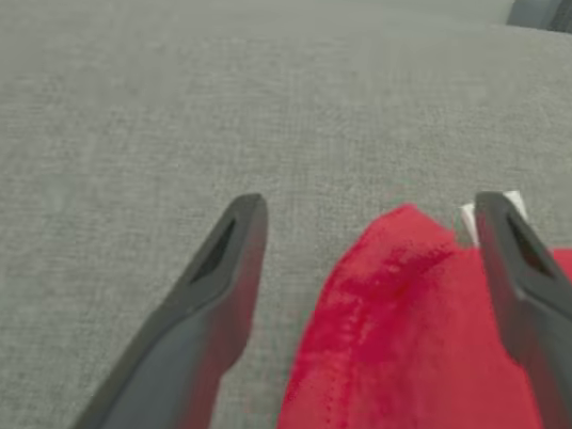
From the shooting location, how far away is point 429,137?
0.640 ft

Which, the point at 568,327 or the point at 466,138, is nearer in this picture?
the point at 568,327

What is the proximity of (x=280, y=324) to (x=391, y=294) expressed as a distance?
0.031 meters

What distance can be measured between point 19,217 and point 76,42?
0.097 metres

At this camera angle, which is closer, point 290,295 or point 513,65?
point 290,295

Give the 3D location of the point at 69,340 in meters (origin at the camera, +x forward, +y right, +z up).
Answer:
(0.145, -0.053, -0.031)

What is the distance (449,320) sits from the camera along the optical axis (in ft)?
0.433

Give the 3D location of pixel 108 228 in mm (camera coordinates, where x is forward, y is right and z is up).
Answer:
(166, -51, -4)

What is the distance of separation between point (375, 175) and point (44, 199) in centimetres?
10.4

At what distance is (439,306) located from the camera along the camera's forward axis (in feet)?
0.442

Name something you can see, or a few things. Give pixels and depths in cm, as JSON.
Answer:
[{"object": "red cloth", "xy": [446, 406], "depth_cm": 12.1}]

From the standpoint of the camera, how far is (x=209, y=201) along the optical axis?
0.173 metres

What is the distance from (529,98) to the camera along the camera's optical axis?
21.6 cm

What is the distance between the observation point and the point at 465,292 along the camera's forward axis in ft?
0.443

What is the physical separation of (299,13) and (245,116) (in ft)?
0.296

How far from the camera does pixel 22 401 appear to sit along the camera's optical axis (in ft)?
0.445

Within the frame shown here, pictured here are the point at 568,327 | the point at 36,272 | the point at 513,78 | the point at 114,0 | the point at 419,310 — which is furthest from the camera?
the point at 114,0

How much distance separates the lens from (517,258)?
3.22 inches
